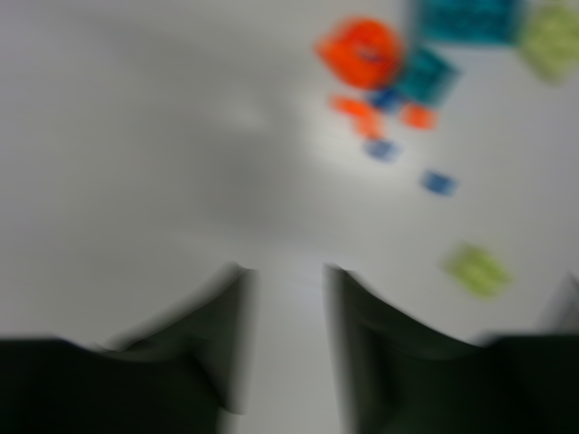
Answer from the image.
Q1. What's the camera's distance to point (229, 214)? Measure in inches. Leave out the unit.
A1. 11.1

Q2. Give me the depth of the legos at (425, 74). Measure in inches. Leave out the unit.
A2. 9.4

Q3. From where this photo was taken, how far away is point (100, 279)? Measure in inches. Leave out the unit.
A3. 11.6

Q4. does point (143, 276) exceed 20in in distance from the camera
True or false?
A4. False.

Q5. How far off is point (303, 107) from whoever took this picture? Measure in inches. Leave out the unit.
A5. 10.2

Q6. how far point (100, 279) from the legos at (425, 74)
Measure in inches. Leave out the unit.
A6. 11.6

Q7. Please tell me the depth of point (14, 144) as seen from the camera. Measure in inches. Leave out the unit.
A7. 10.1

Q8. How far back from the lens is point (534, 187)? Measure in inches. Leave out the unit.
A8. 11.4

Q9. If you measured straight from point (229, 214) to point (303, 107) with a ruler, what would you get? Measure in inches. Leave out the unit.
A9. 3.9

